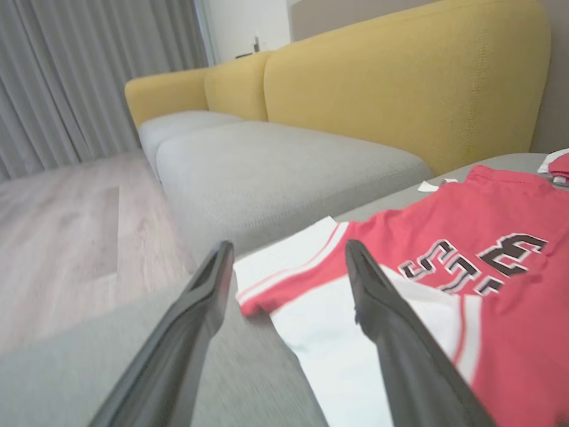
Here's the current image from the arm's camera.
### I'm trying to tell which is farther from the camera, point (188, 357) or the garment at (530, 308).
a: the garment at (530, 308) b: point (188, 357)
a: the garment at (530, 308)

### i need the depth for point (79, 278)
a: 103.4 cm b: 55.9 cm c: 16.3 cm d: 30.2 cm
a: 103.4 cm

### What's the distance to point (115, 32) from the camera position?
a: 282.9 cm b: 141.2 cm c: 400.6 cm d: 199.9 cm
a: 282.9 cm

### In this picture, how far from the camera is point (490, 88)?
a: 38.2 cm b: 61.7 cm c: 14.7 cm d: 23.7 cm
b: 61.7 cm

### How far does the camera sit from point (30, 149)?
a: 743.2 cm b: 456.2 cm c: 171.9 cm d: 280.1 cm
d: 280.1 cm

